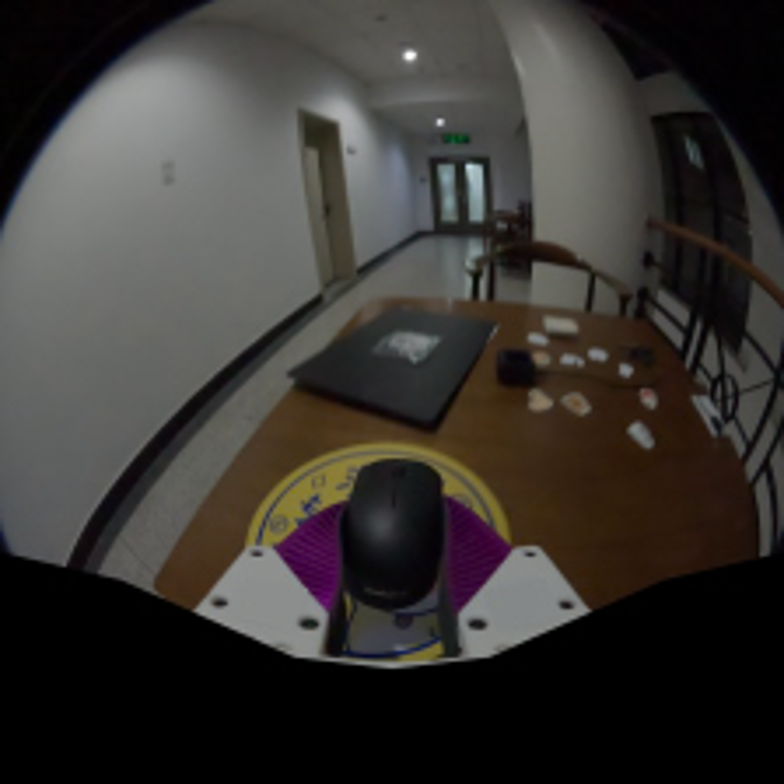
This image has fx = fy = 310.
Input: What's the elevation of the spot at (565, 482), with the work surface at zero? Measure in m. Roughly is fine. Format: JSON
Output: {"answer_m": 0.00}
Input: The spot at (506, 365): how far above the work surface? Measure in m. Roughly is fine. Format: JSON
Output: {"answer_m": 0.03}
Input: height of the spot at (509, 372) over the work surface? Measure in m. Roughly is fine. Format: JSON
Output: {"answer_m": 0.02}
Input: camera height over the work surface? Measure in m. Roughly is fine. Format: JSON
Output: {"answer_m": 0.23}
